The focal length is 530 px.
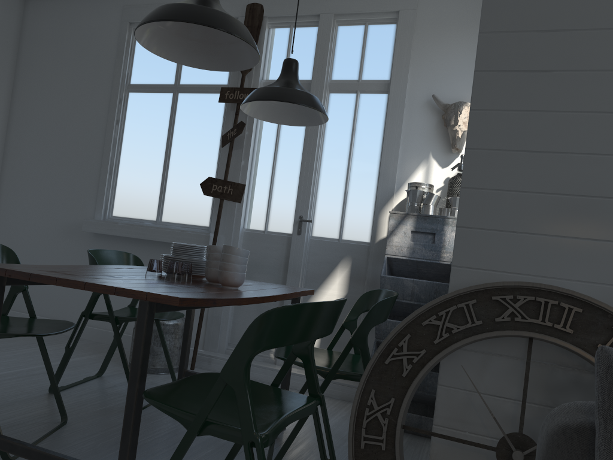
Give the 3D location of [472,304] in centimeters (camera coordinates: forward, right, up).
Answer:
(189, 59, -23)

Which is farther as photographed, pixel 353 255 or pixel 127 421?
pixel 353 255

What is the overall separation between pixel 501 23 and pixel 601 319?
1.12m

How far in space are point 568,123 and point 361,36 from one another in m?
3.19

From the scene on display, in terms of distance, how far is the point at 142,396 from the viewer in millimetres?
1984

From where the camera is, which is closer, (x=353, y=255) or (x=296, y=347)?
(x=296, y=347)

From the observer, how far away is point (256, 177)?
16.3ft

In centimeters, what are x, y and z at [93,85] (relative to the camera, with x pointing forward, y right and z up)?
(565, -227, 164)

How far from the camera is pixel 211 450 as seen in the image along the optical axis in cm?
293

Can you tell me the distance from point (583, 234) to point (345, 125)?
10.2 feet

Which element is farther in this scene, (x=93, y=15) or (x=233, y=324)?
(x=93, y=15)

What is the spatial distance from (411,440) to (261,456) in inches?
87.3

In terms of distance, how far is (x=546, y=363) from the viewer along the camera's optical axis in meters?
1.85

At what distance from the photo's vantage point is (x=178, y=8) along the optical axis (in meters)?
2.51

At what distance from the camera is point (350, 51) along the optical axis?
4746 mm

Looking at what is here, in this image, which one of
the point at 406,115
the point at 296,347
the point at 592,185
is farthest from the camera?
the point at 406,115

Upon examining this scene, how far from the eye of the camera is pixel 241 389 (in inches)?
63.7

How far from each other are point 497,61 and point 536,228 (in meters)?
0.64

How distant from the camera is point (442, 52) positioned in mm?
4405

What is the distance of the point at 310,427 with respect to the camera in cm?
352

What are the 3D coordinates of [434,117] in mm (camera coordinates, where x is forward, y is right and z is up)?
(4388, 1057, 1008)

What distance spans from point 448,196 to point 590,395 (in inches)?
98.0

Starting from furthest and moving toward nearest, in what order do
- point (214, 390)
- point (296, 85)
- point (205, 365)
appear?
point (205, 365) > point (296, 85) > point (214, 390)
